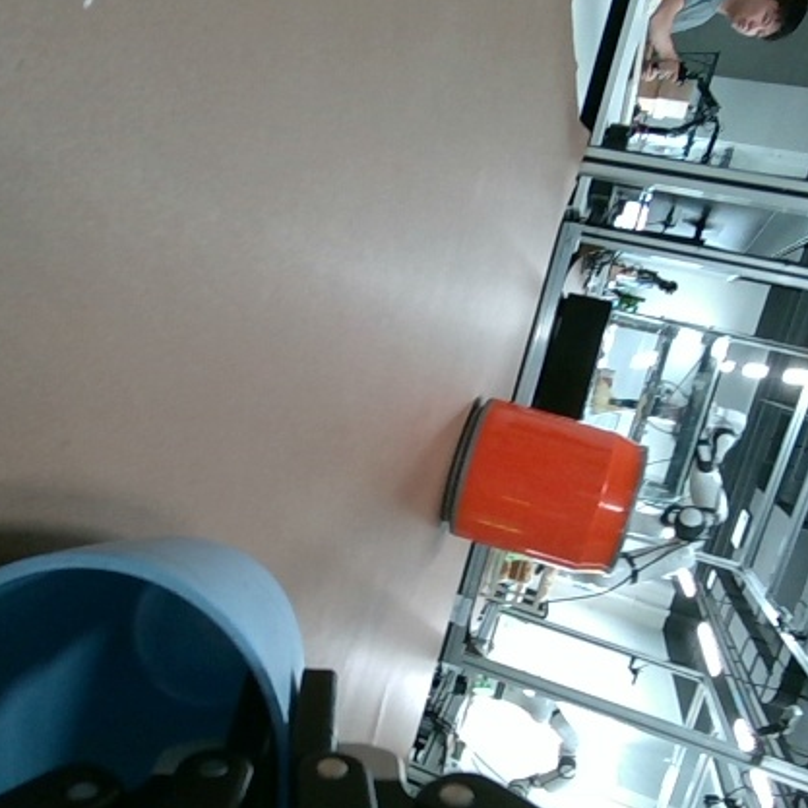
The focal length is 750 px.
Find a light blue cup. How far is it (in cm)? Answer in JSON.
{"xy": [109, 655], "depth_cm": 20.7}
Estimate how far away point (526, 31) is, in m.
0.612
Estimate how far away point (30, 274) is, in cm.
16.5
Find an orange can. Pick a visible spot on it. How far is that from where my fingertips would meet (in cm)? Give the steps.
Where the fingertips would meet: pixel (290, 739), depth ≈ 16.4 cm
Orange can: pixel (545, 485), depth ≈ 84.5 cm
Ahead = object depth − fingertip depth = 84.5 − 16.4 = 68.1 cm
Right of the fingertips ≈ 24.4 cm
Down from the fingertips ≈ -2.9 cm
Straight-line distance = √(ahead² + right² + down²) = √(68.1² + 24.4² + (-2.9)²) = 72.4 cm
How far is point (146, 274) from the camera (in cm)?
20.8
